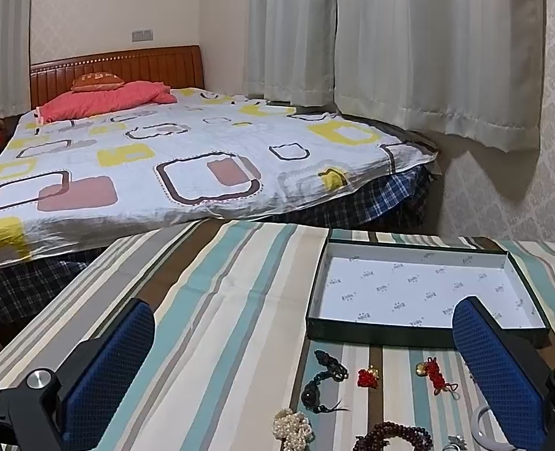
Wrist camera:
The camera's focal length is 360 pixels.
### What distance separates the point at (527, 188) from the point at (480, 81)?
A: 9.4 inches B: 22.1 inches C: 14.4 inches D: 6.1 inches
C

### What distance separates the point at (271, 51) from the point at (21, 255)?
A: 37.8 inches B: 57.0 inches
B

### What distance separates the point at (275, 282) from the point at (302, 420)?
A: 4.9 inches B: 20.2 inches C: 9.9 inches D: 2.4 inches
C

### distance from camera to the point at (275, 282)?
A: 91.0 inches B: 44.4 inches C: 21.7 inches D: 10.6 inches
C

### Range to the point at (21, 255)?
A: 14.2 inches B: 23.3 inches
B

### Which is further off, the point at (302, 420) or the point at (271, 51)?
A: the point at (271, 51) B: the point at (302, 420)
A

